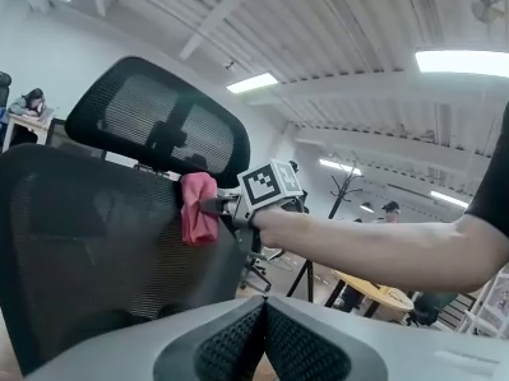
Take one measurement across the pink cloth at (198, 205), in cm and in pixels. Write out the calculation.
True span ≈ 13.9 cm
Opposite edges: (197, 174), (201, 244)
Apparent span = √((201 - 197)² + (244 - 174)²) = 70 px
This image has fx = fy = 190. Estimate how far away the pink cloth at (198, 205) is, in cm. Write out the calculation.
Depth = focal length · true span / apparent span = 190 · 13.9 / 70 = 37.7 cm
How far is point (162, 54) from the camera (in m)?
2.61
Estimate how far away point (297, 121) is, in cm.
426.3
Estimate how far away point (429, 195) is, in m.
3.50
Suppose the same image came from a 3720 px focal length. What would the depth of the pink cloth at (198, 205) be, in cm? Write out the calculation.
Depth = focal length · true span / apparent span = 3720 · 13.9 / 70 = 738.7 cm
